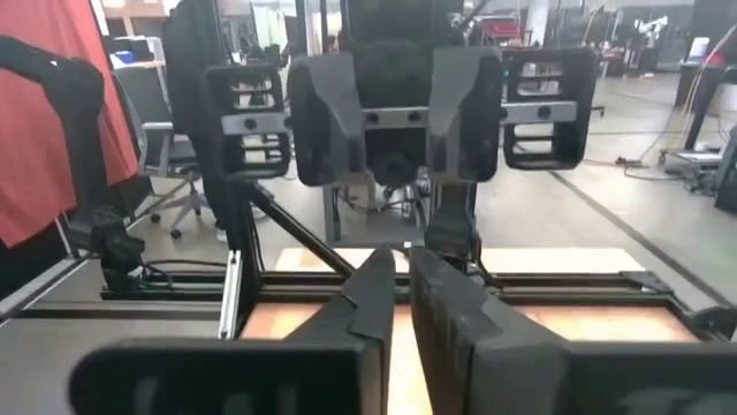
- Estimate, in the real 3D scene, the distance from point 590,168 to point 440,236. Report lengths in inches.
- approx. 154 in
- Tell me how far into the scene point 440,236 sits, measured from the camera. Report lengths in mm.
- approx. 595 mm
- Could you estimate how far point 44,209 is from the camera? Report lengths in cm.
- approx. 236 cm
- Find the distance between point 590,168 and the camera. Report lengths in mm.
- approx. 3826 mm
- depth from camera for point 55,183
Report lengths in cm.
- approx. 244 cm
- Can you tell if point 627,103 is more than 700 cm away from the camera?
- no
